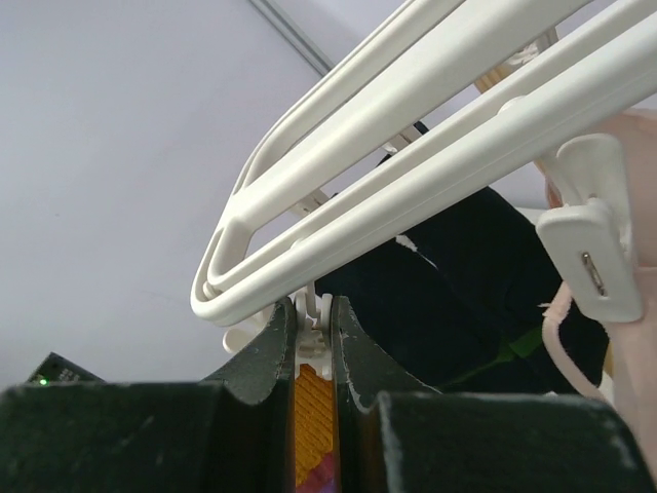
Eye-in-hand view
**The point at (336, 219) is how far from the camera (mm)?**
127 mm

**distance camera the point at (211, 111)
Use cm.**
80.1 cm

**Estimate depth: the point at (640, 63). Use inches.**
3.1 in

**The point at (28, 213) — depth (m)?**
0.738 m

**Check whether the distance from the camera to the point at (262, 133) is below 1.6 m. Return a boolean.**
true

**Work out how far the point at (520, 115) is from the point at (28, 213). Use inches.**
34.8 in

